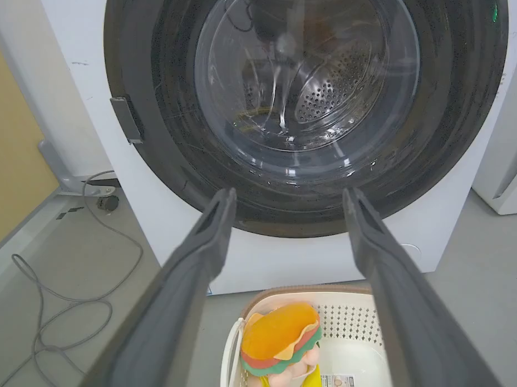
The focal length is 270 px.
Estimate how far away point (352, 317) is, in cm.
50.2
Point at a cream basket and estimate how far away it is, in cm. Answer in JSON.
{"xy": [353, 314], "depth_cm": 49.9}
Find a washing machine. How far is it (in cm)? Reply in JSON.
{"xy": [81, 48], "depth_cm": 31.8}
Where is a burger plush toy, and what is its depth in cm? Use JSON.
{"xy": [281, 336], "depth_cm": 41.2}
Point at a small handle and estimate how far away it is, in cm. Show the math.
Location: (127, 118)
Endpoints: (116, 96), (135, 143)
Span in the image = √((135 - 116)² + (143 - 96)²) = 51 px
True span ≈ 6.2 cm
Depth = focal length · true span / span in the image = 270 · 6.2 / 51 = 32.8 cm
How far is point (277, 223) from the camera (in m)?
0.455
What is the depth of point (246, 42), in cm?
35.7
